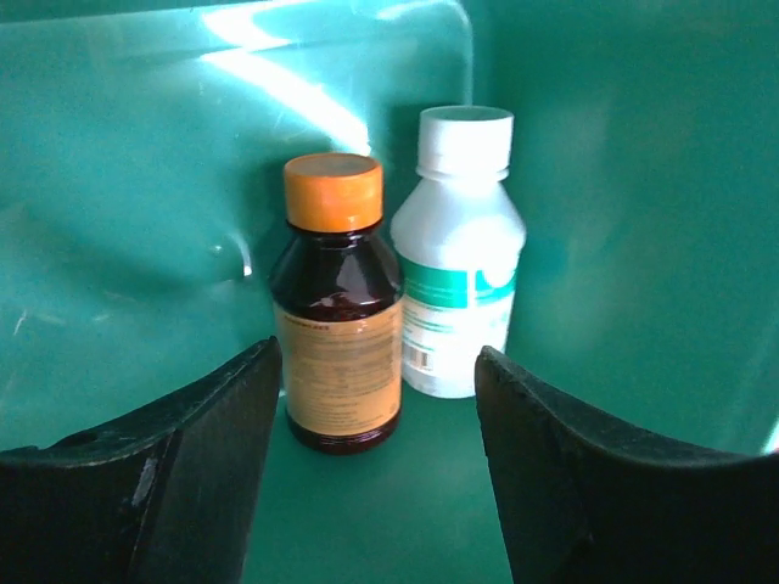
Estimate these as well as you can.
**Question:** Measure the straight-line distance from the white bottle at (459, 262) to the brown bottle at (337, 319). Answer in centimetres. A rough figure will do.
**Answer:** 4cm.

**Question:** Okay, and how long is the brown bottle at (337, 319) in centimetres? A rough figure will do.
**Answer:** 10cm.

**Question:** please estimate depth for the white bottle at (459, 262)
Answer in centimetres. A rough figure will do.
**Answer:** 15cm.

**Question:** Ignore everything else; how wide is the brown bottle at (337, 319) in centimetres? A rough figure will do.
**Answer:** 4cm.

